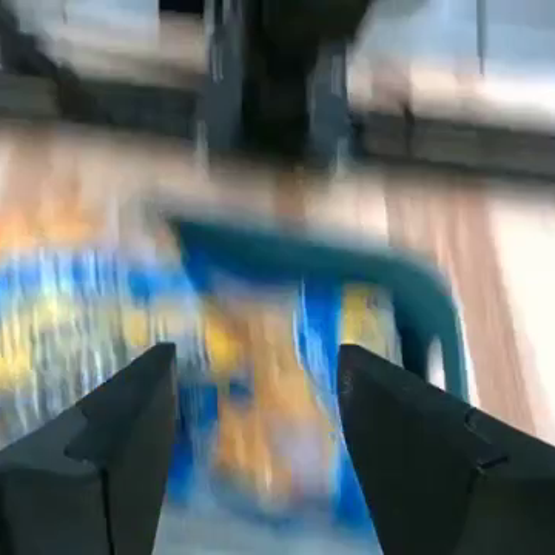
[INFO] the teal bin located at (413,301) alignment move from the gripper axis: Right by 89mm and down by 42mm
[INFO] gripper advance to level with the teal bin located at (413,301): 134mm
